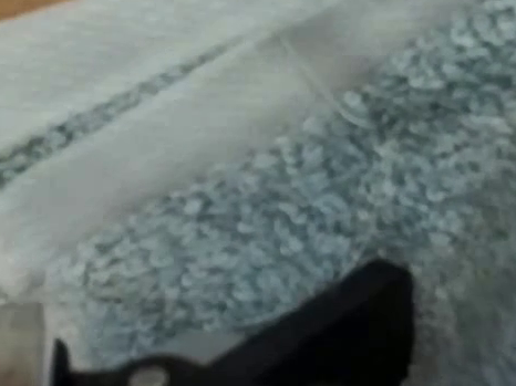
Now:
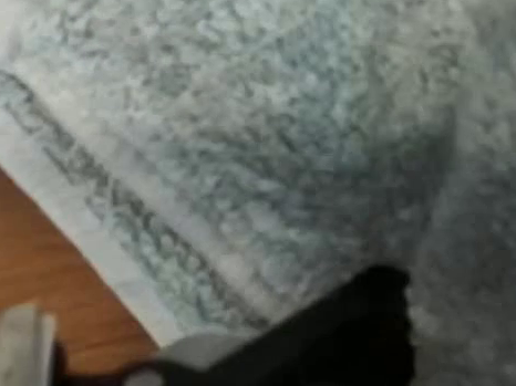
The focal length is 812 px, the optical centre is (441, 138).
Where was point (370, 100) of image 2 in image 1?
out of view
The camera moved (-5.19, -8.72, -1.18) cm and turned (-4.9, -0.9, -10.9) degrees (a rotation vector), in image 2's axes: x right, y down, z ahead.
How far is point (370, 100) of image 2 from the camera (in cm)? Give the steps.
Match in image 1: out of view, so can't triangulate
Depth ≈ 13.2 cm
